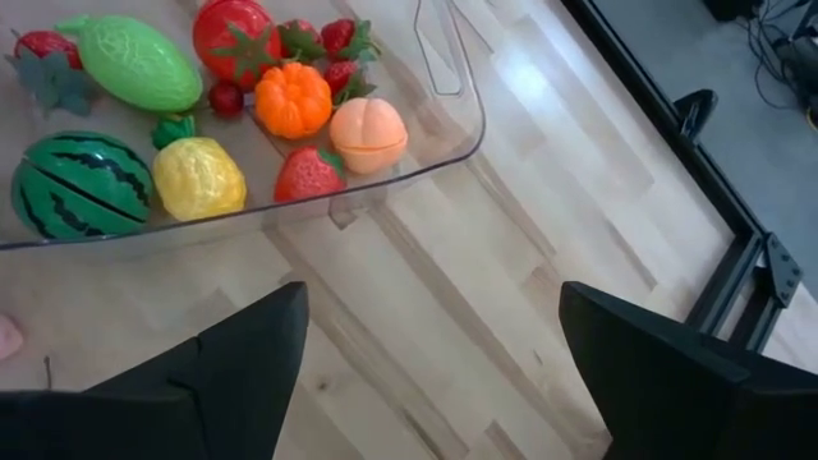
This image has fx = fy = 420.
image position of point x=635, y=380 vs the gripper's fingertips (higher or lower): lower
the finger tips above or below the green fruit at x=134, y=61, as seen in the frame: below
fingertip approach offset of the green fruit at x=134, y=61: 16.5 centimeters
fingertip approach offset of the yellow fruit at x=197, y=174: 13.2 centimeters
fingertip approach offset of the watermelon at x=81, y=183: 10.1 centimeters
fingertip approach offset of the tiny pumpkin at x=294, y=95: 19.3 centimeters
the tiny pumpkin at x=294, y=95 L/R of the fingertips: left
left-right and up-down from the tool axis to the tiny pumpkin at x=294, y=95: left 8.6 centimeters, then up 4.2 centimeters
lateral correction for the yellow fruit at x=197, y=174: left
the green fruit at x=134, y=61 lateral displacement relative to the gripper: left 17.1 centimeters
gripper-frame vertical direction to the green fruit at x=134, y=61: up
